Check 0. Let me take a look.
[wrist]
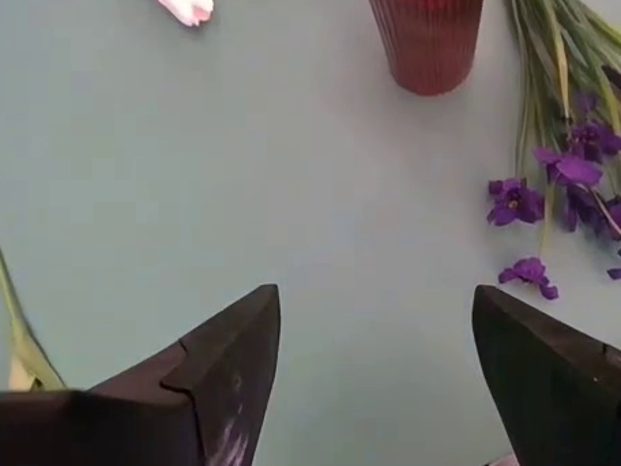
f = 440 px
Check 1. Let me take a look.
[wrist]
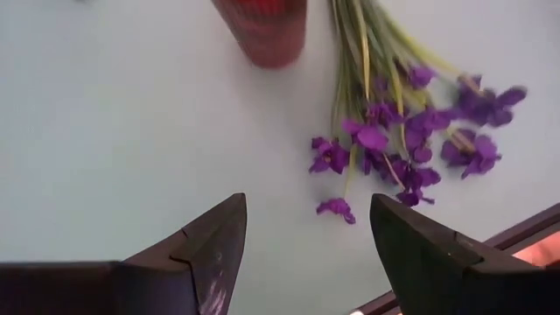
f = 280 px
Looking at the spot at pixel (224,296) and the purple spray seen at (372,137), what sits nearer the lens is the spot at pixel (224,296).
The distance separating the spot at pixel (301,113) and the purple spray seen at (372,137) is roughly 6 cm.
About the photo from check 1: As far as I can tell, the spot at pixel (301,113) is 23 cm from the camera.
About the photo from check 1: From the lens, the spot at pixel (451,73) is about 22 cm away.
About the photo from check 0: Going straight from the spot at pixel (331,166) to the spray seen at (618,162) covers 16 cm.
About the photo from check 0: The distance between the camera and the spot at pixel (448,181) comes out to 26 cm.
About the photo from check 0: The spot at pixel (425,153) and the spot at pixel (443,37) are 8 cm apart.
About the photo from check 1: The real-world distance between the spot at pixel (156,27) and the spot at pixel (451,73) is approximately 24 cm.
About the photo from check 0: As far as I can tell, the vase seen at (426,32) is 19 cm from the camera.
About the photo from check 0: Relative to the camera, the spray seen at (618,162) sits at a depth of 22 cm.
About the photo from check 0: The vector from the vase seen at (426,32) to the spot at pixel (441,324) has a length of 16 cm.
